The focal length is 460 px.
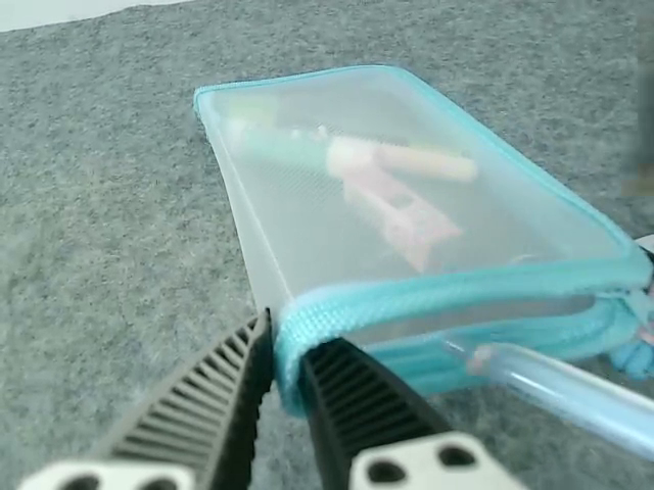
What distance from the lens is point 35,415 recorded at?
0.603 ft

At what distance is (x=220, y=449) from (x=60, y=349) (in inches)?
6.01

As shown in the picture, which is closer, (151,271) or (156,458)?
(156,458)

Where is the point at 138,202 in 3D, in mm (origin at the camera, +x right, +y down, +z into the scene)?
(-97, -23, 238)

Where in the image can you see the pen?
(572, 383)

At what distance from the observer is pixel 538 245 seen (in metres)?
0.18

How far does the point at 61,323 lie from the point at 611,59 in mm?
307

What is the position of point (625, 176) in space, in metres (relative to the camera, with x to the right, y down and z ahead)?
(0.133, -0.032, 0.205)

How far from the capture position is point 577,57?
259mm

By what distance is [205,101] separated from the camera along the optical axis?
257 mm

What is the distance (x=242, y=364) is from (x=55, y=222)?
185mm

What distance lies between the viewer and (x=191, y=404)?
0.09 m

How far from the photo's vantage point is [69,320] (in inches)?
8.08

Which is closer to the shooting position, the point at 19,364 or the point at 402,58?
the point at 19,364

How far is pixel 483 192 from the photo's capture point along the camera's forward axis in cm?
20.5

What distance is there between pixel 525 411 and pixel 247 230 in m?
0.13

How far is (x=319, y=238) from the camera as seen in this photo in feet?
0.60
